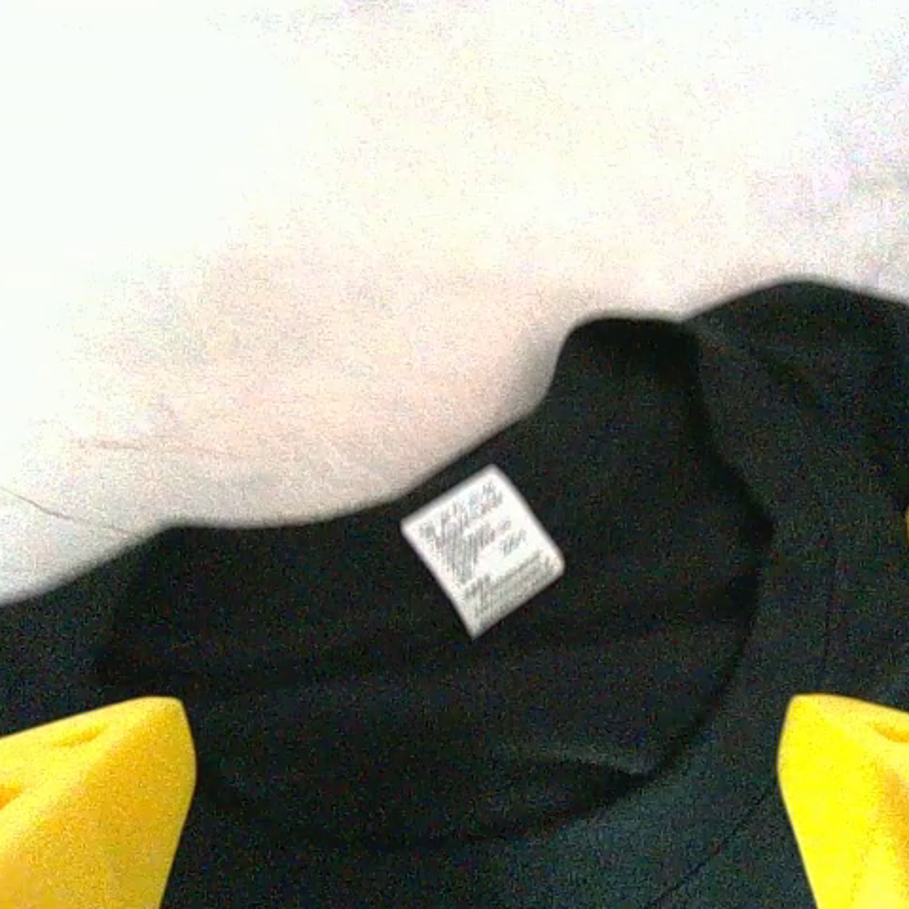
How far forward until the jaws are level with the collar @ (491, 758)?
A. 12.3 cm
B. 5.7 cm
B
